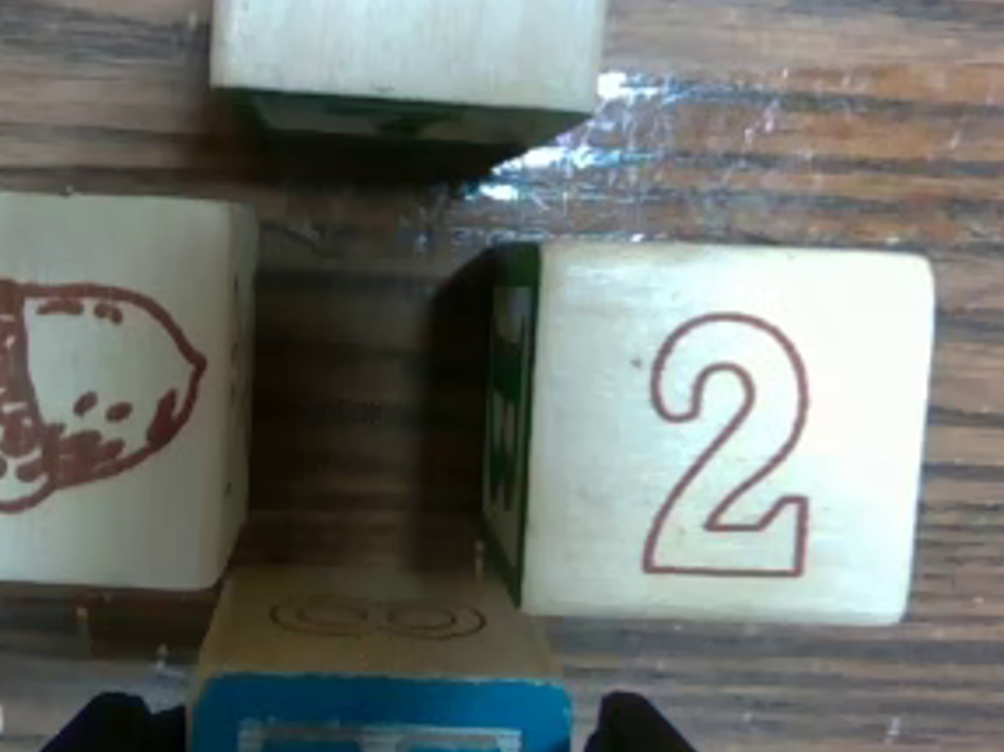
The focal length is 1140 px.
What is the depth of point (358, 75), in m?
0.084
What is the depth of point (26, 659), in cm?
11.9
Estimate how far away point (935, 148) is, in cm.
11.3
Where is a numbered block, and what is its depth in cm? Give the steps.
Pixel: (708, 372)
Edges: (701, 615), (713, 251)
Size in the image = √((713 - 701)² + (615 - 251)²) = 364 px
Real size ≈ 2.8 cm
Distance from the camera = focal length · real size / size in the image = 1140 · 2.8 / 364 = 8.8 cm
